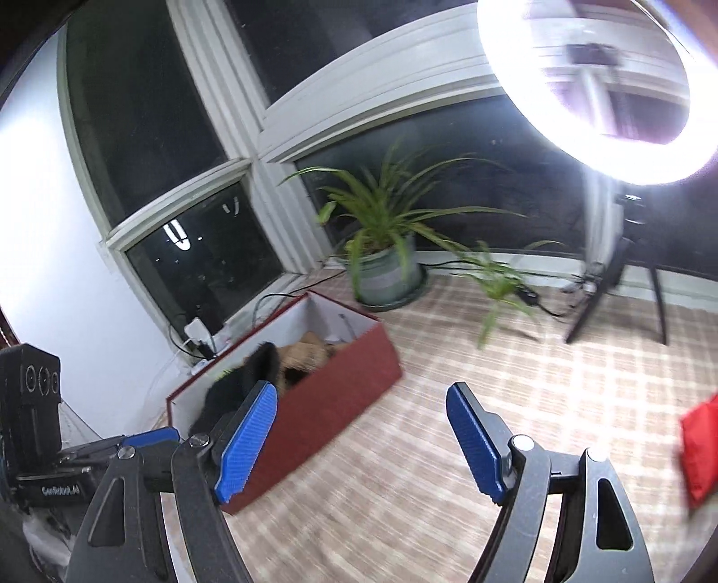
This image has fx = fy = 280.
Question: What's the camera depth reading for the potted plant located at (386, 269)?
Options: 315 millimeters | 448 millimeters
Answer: 448 millimeters

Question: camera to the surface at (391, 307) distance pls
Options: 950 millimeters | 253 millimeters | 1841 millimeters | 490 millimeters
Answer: 490 millimeters

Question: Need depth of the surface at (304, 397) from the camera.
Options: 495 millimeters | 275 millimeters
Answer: 275 millimeters

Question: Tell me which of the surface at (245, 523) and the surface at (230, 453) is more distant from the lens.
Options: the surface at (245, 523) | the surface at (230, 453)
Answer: the surface at (245, 523)

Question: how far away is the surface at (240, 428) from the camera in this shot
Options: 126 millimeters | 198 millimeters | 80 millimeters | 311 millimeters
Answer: 80 millimeters

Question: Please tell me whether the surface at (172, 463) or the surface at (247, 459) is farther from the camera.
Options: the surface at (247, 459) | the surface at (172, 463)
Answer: the surface at (247, 459)

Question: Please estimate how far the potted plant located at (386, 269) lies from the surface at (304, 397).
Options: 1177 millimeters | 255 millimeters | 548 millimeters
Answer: 255 millimeters

